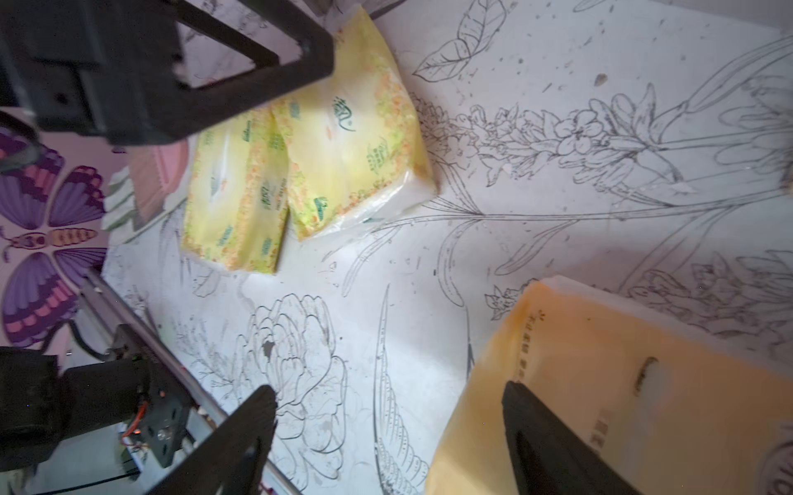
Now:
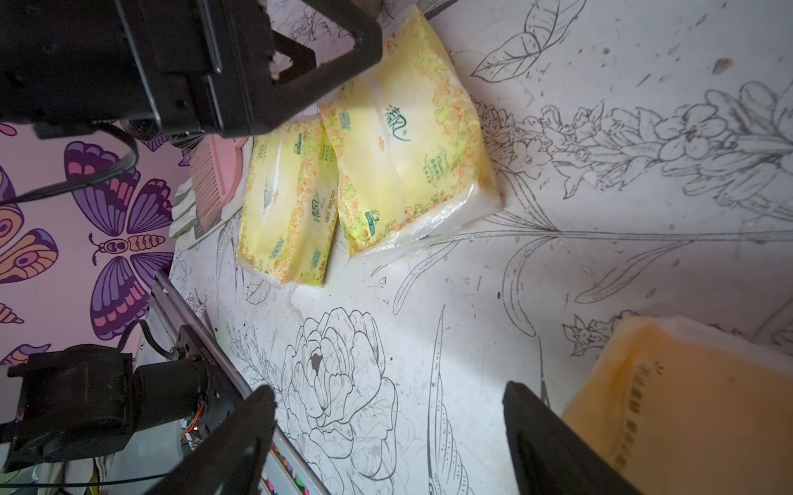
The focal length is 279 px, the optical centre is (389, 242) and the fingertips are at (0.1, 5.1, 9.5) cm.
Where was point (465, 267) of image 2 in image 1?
[407, 249]
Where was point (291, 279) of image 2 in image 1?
[241, 266]
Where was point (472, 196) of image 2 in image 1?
[408, 182]
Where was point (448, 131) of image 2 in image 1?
[388, 123]
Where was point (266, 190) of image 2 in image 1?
[213, 178]
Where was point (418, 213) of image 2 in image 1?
[361, 198]
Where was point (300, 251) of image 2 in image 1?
[250, 238]
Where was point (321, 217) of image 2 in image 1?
[271, 205]
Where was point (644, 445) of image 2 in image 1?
[530, 376]
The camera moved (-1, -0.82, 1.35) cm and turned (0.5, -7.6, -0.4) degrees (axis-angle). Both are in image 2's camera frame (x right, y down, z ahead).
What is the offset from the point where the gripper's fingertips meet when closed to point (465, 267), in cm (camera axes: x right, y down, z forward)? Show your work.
In image 1: (407, 249)
Lens distortion: small
With the camera's turn undone = (407, 249) rotated by (-0.5, 7.6, 0.4) degrees = (445, 252)
Parallax in x = 445 - 465 = -20 px
Pixels from centre = 445 - 389 = 56 px
Depth = (focal length × move right - pixels from centre × move ahead) / parallax = (279 × (-1) - 56 × 1.35) / (-20) = (-279 - 75.6) / (-20) = -354.6 / (-20) = 17.7 cm
Right of the camera = (x - centre x) × depth / focal length = (465 - 389) × 17.7 / 279 = 4.8 cm
Down from the camera = (y - centre y) × depth / focal length = (267 - 242) × 17.7 / 279 = 1.6 cm
From the fingertips = (right, down, depth) - fingertips = (4.8, 1.6, 17.7) - (0.1, 5.1, 9.5) = (4.7, -3.5, 8.2) cm
Between the fingers? no
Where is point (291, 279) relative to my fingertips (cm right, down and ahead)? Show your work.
In image 1: (241, 266)
Lens distortion: small, but non-square pixels can throw off triangulation
Depth by eye ≈ 21.9 cm
Right of the camera ≈ -7.7 cm
Down from the camera ≈ 2.7 cm
From the fingertips = (right, down, depth) - fingertips = (-7.7, 2.7, 21.9) - (0.1, 5.1, 9.5) = (-7.8, -2.4, 12.4) cm
Between the fingers? no
